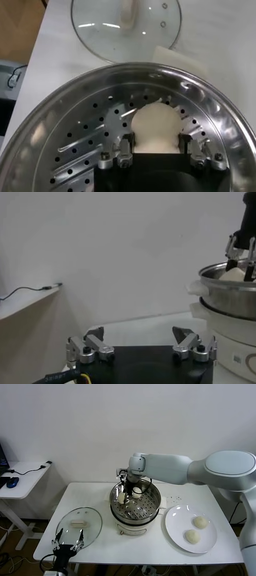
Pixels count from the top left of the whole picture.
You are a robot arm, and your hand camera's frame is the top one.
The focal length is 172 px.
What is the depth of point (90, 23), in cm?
42.4
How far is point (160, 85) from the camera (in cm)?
26.8
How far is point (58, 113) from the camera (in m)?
0.239
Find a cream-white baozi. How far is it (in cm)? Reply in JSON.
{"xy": [156, 125], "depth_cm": 22.3}
